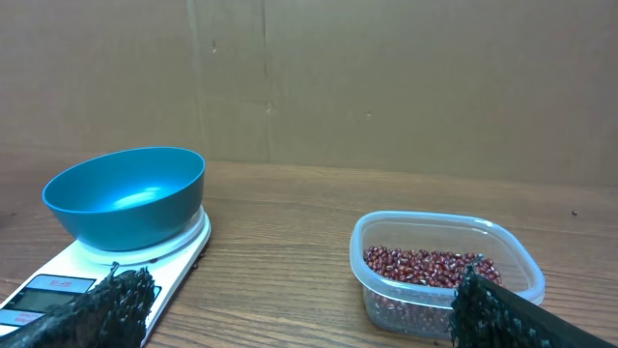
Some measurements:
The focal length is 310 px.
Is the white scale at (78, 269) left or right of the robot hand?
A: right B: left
B

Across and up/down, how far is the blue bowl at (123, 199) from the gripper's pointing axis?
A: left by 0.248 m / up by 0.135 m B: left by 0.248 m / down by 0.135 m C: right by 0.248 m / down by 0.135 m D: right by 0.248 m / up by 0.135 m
B

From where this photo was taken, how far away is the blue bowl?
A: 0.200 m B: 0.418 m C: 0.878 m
B

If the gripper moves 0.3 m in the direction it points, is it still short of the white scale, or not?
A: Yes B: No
B

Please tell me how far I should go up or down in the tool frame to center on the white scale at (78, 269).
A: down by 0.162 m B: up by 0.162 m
A

